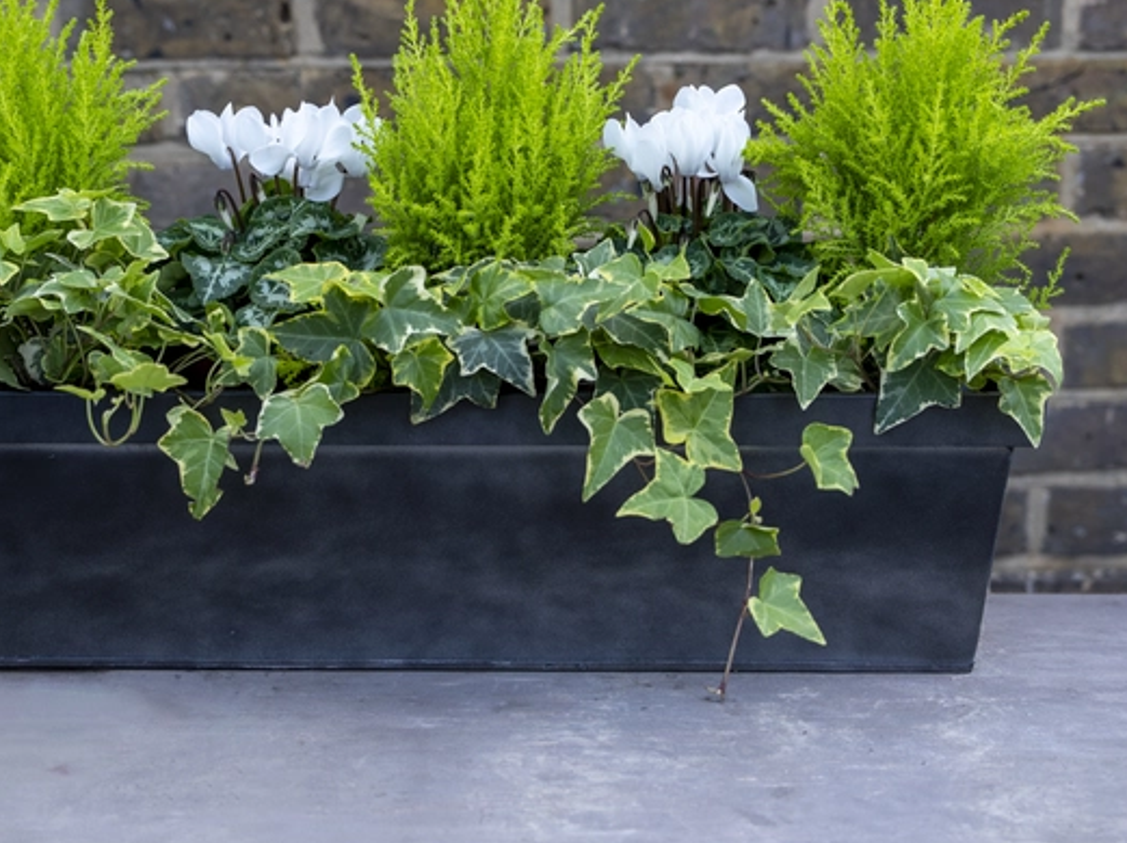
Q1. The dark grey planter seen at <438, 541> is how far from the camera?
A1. 1.59m or so.

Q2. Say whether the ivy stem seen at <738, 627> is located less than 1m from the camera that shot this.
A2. nope

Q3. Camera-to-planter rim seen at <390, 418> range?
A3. 1.57m or so.

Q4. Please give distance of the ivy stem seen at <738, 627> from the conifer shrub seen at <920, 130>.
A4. approx 0.37m

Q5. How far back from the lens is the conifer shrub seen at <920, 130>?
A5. I'd estimate 1.62m.

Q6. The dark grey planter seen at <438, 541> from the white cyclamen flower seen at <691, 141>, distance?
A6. It's about 0.34m.

